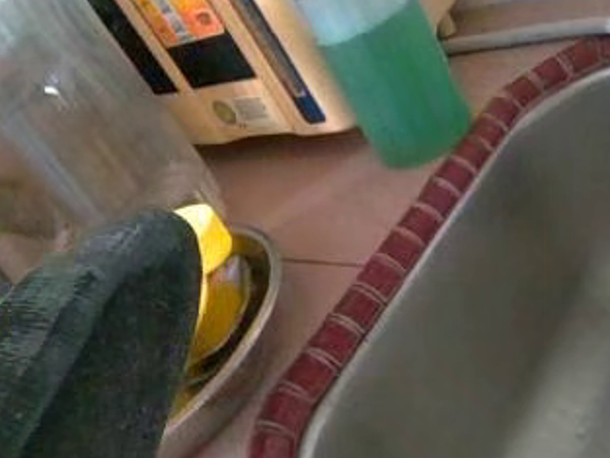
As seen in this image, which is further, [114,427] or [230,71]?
[230,71]

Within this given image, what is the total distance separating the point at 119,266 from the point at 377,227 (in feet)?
1.03

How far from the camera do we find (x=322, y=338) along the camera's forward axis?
34.3 centimetres

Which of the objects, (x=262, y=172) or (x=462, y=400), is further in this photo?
(x=262, y=172)

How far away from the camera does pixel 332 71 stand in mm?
403

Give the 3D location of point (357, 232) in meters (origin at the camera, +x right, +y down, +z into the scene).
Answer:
(0.027, 0.001, 0.394)

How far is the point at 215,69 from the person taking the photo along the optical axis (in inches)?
18.43

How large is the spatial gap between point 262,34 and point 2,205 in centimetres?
18.5

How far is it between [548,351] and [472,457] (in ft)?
0.27

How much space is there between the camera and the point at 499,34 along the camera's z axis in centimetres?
46.7

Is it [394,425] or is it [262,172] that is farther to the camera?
[262,172]

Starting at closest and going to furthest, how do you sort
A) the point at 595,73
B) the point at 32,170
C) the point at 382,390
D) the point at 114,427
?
the point at 114,427 → the point at 382,390 → the point at 595,73 → the point at 32,170

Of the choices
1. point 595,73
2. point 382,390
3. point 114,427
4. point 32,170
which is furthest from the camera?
point 32,170

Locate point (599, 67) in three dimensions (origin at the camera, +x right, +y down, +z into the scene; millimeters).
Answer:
(161, -89, 407)

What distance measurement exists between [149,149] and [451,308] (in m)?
0.20

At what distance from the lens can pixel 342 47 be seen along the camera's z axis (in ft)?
1.25

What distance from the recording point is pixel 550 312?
436 millimetres

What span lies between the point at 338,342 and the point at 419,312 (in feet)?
0.15

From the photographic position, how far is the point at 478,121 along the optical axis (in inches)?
16.41

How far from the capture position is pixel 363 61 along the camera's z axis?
381 millimetres

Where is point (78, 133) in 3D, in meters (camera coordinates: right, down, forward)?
(-0.123, -0.054, 0.440)

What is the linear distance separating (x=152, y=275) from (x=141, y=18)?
0.42 meters

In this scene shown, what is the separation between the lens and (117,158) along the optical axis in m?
0.45
